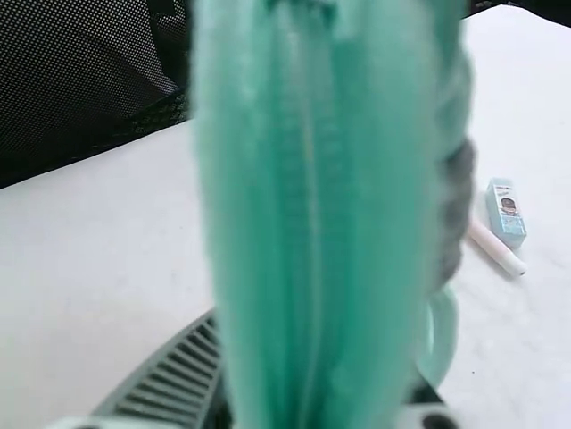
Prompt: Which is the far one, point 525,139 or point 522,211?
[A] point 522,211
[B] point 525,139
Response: B

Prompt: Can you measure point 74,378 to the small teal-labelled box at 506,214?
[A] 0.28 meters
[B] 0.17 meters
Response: A

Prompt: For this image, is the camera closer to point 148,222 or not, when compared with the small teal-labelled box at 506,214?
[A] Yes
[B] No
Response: B

